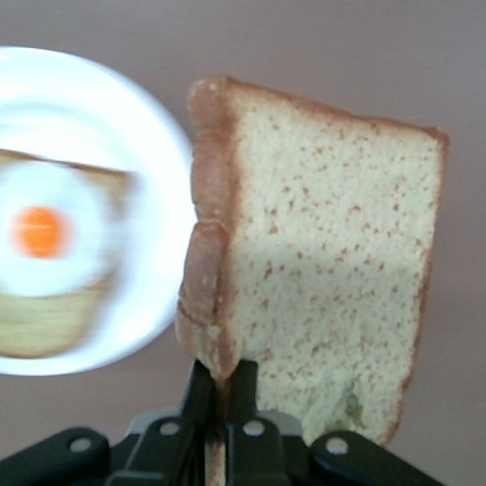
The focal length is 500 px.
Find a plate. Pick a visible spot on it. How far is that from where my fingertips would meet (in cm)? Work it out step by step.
Where the fingertips would meet: pixel (226, 392), depth ≈ 16.4 cm
Plate: pixel (42, 103), depth ≈ 33.8 cm
Ahead = object depth − fingertip depth = 33.8 − 16.4 = 17.4 cm
Right of the fingertips ≈ -13.7 cm
Down from the fingertips ≈ -13.2 cm
Distance = √(ahead² + right² + down²) = √(17.4² + (-13.7)² + (-13.2)²) = 25.8 cm
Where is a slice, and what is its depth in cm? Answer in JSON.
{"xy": [306, 265], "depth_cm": 16.3}
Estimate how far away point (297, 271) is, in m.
0.16
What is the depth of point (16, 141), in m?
0.35
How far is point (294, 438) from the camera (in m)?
0.12
